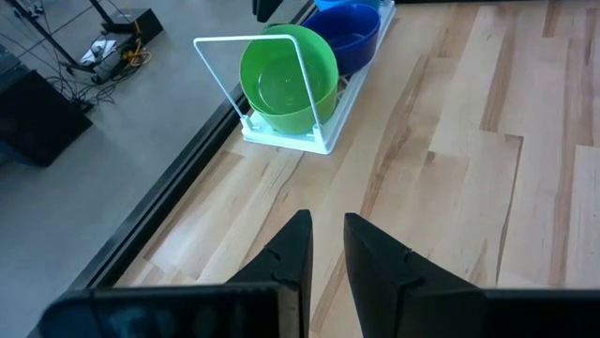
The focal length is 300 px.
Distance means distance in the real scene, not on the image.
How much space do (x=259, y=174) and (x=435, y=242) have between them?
0.715 feet

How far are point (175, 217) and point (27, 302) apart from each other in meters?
1.689

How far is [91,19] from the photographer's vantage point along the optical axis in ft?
10.743

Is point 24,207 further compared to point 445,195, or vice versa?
point 24,207

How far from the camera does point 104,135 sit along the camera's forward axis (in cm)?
215.8

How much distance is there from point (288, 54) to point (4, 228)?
236.1cm

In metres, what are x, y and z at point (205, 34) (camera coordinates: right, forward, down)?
(-0.871, 2.713, -1.234)

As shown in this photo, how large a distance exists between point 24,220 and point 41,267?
465 millimetres

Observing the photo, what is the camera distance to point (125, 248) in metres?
0.355

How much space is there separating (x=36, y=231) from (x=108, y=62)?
1528 mm

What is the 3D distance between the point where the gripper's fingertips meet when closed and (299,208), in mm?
234

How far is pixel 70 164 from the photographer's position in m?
2.050

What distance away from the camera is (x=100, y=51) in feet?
8.621

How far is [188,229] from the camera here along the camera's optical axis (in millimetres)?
366

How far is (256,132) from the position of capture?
41.7 centimetres

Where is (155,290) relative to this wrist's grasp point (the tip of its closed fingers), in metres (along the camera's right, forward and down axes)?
(-0.028, -0.073, -0.005)

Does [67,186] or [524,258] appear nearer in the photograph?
[524,258]

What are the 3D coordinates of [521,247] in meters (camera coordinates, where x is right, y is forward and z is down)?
(0.188, 0.258, 0.065)

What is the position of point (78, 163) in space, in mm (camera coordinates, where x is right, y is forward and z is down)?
(-1520, 2036, -54)

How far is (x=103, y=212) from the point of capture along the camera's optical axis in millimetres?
1696

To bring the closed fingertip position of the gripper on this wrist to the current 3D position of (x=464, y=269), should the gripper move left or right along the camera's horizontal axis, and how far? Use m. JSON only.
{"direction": "right", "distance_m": 0.130}

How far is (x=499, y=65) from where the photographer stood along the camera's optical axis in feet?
1.282

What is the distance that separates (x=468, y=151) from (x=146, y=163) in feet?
6.236

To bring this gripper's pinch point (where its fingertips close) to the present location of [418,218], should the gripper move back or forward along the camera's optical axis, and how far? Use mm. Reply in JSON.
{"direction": "forward", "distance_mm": 189}

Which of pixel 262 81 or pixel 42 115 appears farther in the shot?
pixel 42 115

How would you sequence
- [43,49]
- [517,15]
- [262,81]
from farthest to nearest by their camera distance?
[43,49]
[517,15]
[262,81]

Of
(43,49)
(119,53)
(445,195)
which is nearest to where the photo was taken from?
(445,195)
